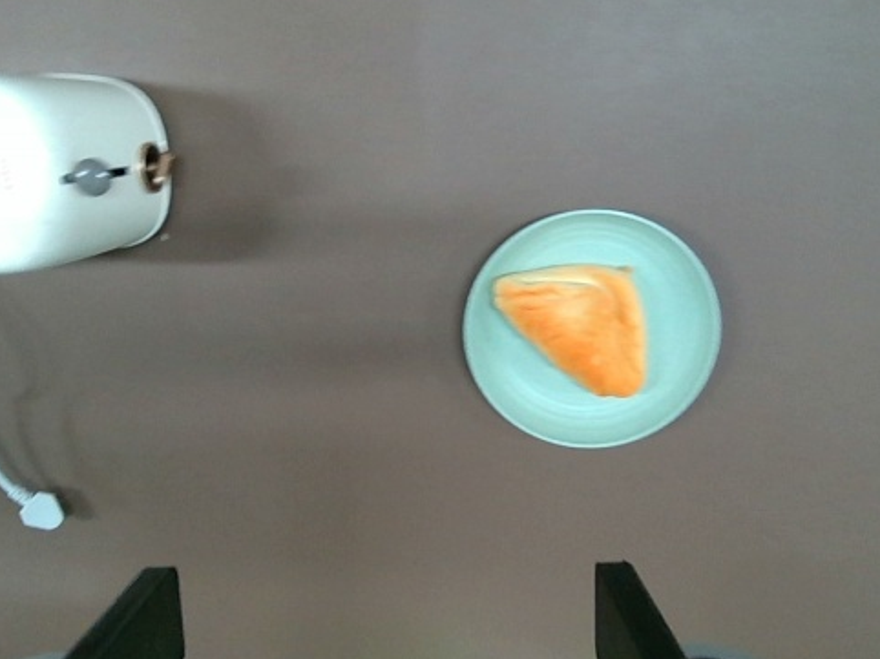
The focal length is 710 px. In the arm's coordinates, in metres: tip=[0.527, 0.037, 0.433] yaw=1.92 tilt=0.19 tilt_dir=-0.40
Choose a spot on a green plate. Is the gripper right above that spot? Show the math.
Green plate: pixel (508, 376)
Where the gripper would land: (499, 238)
Offset right in the picture ≈ 0.008 m
Offset up in the picture ≈ -0.115 m
Picture right, in the arm's axes = (cos(yaw), sin(yaw)) = (cos(1.92), sin(1.92)) = (-0.342, 0.940)
Picture up, in the arm's axes = (-sin(yaw), cos(yaw)) = (-0.940, -0.342)
Move = offset right * picture right + offset up * picture up = 0.008 * (-0.342, 0.940) + (-0.115) * (-0.940, -0.342) = (0.105, 0.047) m
Target = tip + move = (0.527, 0.037) + (0.105, 0.047) = (0.632, 0.084) m
Distance to move = sqrt(0.105^2 + 0.047^2) = 0.115 m
Lined up (within 0.02 m)? 0.115 >= 0.02, so no
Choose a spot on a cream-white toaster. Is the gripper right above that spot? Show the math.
Cream-white toaster: pixel (20, 188)
Where the gripper would land: (499, 238)
Offset right in the picture ≈ -0.291 m
Offset up in the picture ≈ 0.058 m
Picture right, in the arm's axes = (cos(yaw), sin(yaw)) = (cos(1.92), sin(1.92)) = (-0.342, 0.940)
Picture up, in the arm's axes = (-sin(yaw), cos(yaw)) = (-0.940, -0.342)
Move = offset right * picture right + offset up * picture up = -0.291 * (-0.342, 0.940) + 0.058 * (-0.940, -0.342) = (0.045, -0.293) m
Target = tip + move = (0.527, 0.037) + (0.045, -0.293) = (0.572, -0.256) m
Distance to move = sqrt(0.045^2 + (-0.293)^2) = 0.296 m
Lined up (within 0.02 m)? 0.296 >= 0.02, so no
